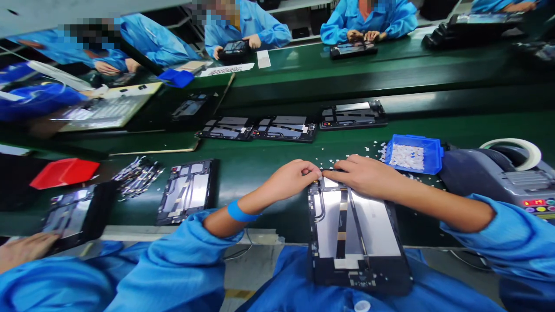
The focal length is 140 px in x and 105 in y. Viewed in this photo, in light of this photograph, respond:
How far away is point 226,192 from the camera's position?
522 millimetres

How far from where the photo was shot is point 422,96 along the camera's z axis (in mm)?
432

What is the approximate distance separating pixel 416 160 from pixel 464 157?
0.10 m

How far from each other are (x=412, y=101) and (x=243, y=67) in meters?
0.97

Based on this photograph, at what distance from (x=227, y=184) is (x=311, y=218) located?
0.36 meters

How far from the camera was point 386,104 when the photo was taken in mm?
450

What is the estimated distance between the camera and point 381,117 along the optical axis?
43.3cm

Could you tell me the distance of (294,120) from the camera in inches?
21.81

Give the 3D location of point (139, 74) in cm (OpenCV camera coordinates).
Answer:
(-91.3, -74.2, 123.7)

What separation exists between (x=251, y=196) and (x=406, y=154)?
1.522 feet

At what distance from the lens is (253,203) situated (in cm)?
25.1

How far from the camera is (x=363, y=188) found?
204mm

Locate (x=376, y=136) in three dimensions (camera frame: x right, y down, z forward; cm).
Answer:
(34.8, -9.0, 41.9)

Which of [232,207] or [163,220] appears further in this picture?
[163,220]

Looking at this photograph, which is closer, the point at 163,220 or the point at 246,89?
the point at 163,220

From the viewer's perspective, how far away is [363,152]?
0.41 metres

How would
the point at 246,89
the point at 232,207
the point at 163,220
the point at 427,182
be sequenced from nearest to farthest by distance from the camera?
the point at 232,207
the point at 427,182
the point at 163,220
the point at 246,89

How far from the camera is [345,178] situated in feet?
0.74

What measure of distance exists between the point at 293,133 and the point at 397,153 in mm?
364

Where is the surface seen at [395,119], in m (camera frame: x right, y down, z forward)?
(0.425, -0.180, 0.413)

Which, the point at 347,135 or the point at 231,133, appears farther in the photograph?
the point at 231,133

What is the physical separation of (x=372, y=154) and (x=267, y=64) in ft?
3.11

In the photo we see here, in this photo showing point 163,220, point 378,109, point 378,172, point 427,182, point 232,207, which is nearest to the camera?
point 378,172
